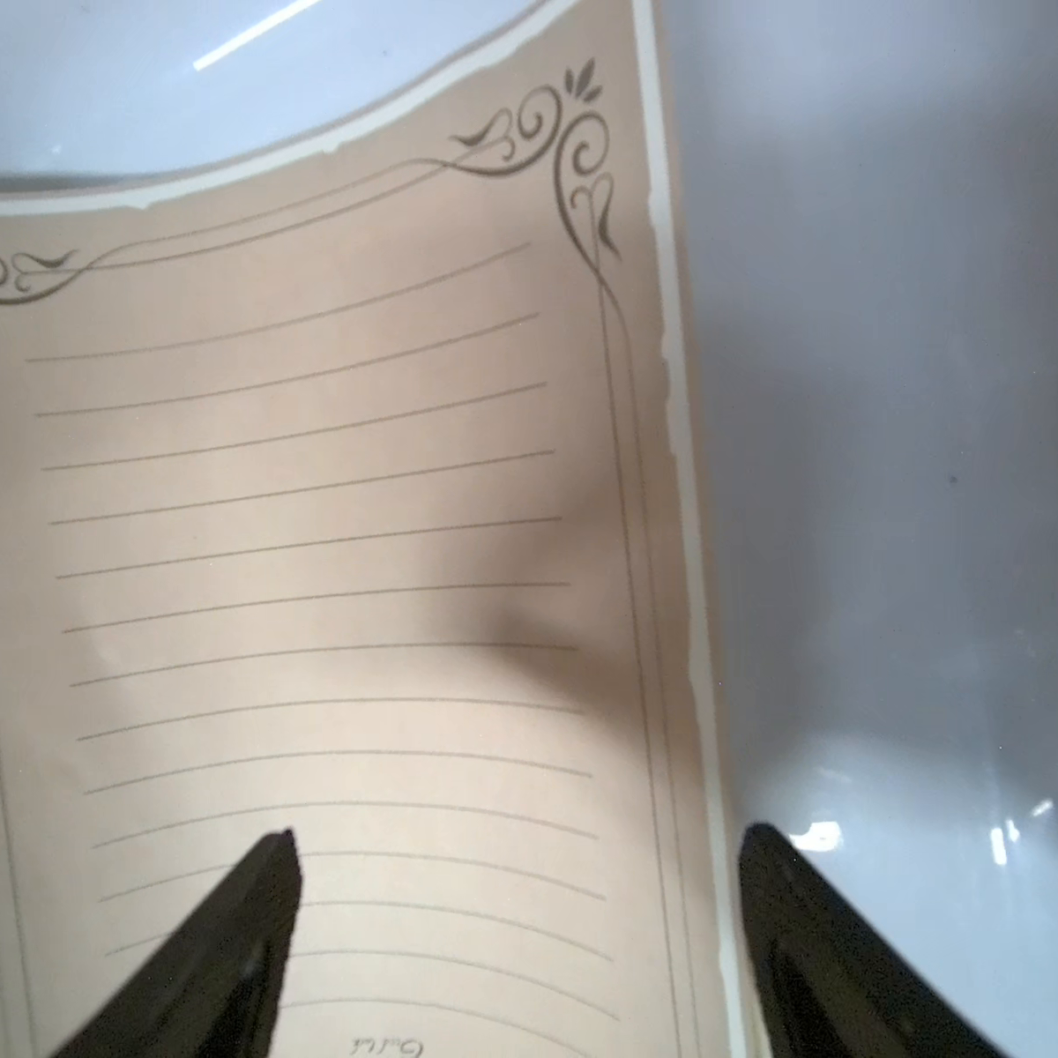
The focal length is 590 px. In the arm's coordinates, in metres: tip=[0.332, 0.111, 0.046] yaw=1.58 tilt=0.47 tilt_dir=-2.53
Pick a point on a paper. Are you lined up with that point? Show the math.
Paper: at (271, 468)
Where the gripper would land: (551, 759)
Error right in the image: about -0.065 m
Error up in the image: about 0.060 m
Image right, in the arm's axes = (cos(yaw), sin(yaw)) = (cos(1.58), sin(1.58)) = (-0.009, 1.000)
Image up, in the arm's axes = (-sin(yaw), cos(yaw)) = (-1.000, -0.009)
Move = error right * image right + error up * image up = -0.065 * (-0.009, 1.000) + 0.060 * (-1.000, -0.009) = (-0.059, -0.066) m
New position = tip + move = (0.332, 0.111) + (-0.059, -0.066) = (0.273, 0.045) m
Distance to move = sqrt((-0.059)^2 + (-0.066)^2) = 0.089 m
Lined up (within 0.02 m)? 0.089 >= 0.02, so no
